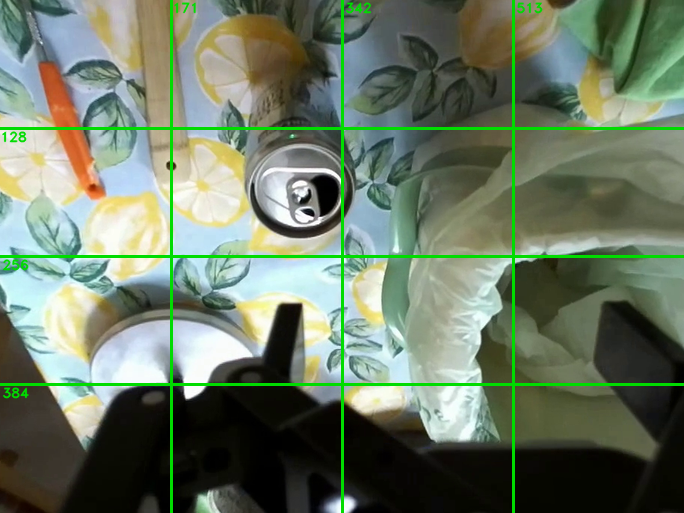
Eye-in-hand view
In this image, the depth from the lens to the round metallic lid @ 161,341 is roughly 19.3 inches.
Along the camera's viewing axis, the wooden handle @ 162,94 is 15.1 inches out.
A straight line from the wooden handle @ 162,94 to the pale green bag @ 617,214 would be 11.8 inches long.
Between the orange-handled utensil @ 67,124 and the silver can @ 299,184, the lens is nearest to the silver can.
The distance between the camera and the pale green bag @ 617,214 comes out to 9.3 inches.
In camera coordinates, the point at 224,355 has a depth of 20.1 inches.
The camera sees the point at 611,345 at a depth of 5.9 inches.
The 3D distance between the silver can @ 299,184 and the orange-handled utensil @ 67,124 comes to 8.4 inches.
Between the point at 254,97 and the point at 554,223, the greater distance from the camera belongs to the point at 254,97.
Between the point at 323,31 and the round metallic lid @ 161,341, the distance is 11.7 inches.
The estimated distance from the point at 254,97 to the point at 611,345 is 11.7 inches.
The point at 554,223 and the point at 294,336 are 6.0 inches apart.
